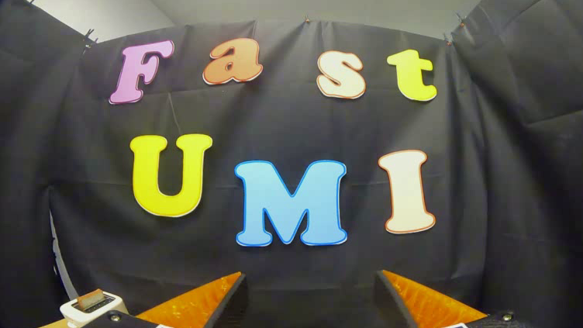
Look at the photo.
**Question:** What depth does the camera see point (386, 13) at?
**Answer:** around 169.1 centimetres

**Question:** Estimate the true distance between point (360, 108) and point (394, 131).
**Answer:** around 13.7 centimetres

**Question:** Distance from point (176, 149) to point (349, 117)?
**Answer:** around 57.6 centimetres

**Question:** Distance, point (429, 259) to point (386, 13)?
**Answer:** around 212.8 centimetres

